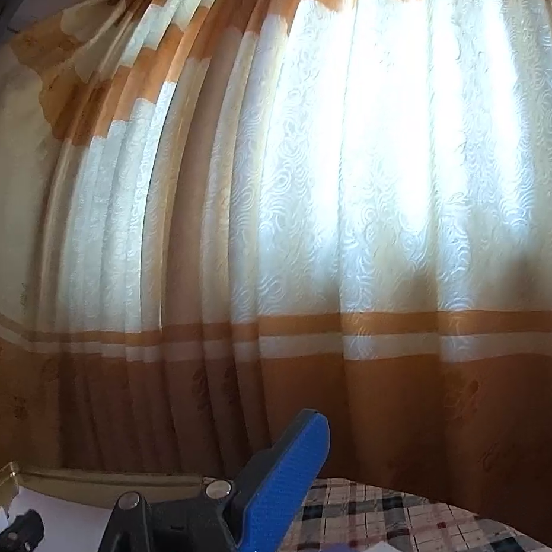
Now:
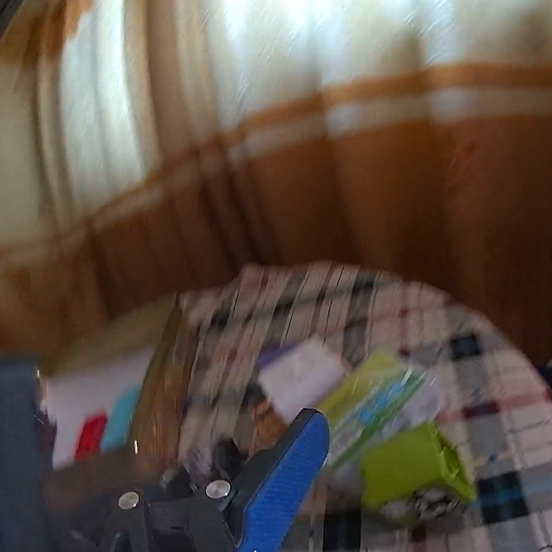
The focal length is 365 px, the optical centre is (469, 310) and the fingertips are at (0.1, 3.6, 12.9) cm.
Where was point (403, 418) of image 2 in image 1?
out of view
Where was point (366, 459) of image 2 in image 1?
out of view
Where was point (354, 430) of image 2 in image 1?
out of view
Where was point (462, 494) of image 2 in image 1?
out of view
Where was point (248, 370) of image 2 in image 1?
out of view
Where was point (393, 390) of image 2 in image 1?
out of view
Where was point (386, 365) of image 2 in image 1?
out of view
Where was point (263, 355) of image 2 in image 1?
out of view
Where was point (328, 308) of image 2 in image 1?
[363, 520]
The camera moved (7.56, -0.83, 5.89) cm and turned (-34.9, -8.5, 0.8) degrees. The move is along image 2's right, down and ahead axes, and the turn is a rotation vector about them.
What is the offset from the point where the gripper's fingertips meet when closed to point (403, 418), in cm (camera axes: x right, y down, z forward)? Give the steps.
Same point in image 1: out of view, so can't triangulate
Depth ≈ 17.4 cm
Right of the camera ≈ -3.3 cm
Down from the camera ≈ 5.4 cm
From the fingertips = (right, down, depth) - fingertips = (-3.3, 5.4, 17.4) - (0.1, 3.6, 12.9) = (-3.4, 1.8, 4.5) cm
Would closing now pinch that exact spot? no
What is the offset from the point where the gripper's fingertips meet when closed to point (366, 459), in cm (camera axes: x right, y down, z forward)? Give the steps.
Same point in image 1: out of view, so can't triangulate
Depth ≈ 15.1 cm
Right of the camera ≈ -4.7 cm
Down from the camera ≈ 6.8 cm
From the fingertips = (right, down, depth) - fingertips = (-4.7, 6.8, 15.1) - (0.1, 3.6, 12.9) = (-4.8, 3.2, 2.2) cm
Would closing now pinch that exact spot? no
